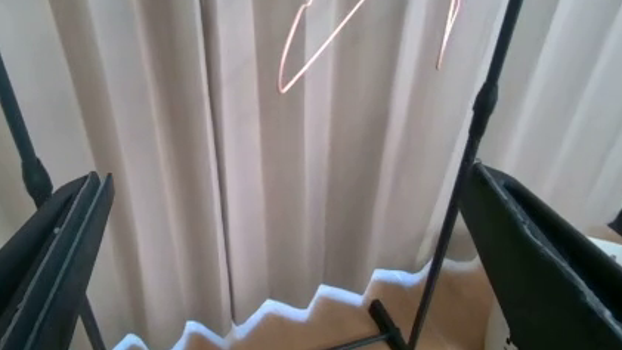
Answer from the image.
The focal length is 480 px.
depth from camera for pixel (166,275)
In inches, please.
around 47.5 inches
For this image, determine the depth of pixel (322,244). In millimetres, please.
around 1417 millimetres
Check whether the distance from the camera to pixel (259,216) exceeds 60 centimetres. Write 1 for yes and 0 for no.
1
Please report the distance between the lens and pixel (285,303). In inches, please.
around 58.5 inches
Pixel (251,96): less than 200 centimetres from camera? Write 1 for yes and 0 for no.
1
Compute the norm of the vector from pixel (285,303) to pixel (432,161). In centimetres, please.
around 60.4 centimetres
